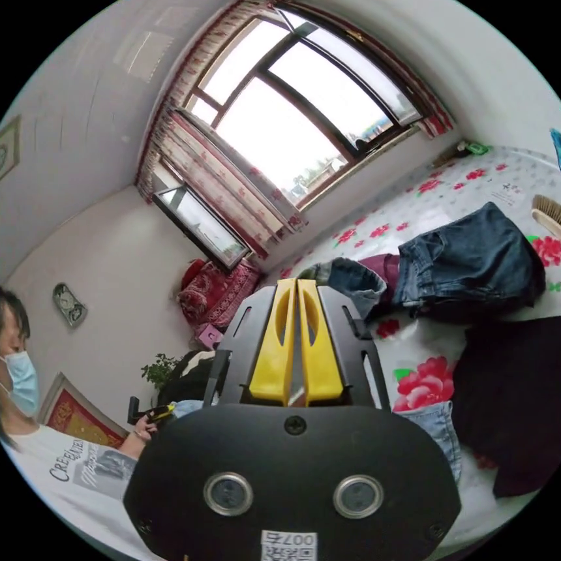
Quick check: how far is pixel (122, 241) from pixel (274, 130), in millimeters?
2091
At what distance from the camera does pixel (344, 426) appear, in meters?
0.042
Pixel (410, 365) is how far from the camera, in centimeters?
36.2
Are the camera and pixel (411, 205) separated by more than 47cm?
Yes
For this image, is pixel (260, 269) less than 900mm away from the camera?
No
